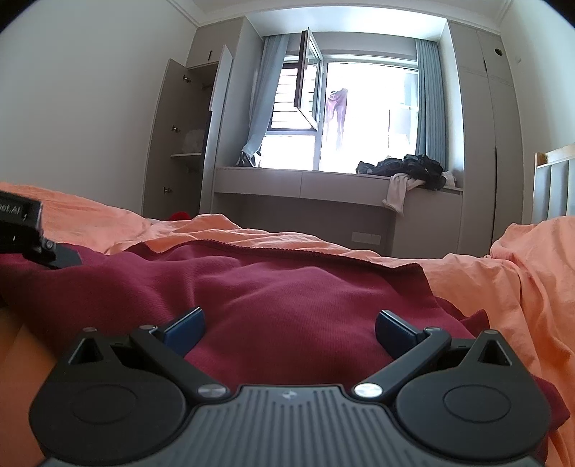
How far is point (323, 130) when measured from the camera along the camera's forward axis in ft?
7.669

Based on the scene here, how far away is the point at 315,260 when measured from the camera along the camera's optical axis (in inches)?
11.06

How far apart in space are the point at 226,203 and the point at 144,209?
2.307 ft

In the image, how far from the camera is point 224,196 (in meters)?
2.102

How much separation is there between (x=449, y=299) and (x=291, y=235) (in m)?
0.509

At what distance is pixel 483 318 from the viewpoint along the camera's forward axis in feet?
0.661

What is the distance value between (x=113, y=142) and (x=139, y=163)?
0.316m

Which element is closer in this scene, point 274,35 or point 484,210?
point 484,210

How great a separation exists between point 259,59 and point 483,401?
2926 millimetres

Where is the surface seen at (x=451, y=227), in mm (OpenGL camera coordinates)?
(1063, 152, -1553)

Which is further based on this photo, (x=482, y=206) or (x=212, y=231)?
(x=482, y=206)

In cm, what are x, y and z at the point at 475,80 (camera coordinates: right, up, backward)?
(139.0, 129.0, -134.8)

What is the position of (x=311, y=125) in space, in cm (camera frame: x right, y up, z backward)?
(17.3, 111.9, -221.5)

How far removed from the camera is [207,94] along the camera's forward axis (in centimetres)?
228.2

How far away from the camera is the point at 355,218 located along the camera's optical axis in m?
2.196

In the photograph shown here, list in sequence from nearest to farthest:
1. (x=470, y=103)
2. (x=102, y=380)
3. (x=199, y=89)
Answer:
(x=102, y=380)
(x=470, y=103)
(x=199, y=89)

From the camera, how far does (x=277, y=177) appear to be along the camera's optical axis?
1.852 metres

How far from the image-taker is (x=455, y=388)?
5.0 centimetres

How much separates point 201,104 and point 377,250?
7.091 ft

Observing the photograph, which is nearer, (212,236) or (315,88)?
(212,236)

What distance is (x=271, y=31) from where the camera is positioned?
79.16 inches

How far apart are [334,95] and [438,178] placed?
5.322 ft

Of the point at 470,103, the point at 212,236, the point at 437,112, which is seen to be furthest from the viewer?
the point at 437,112
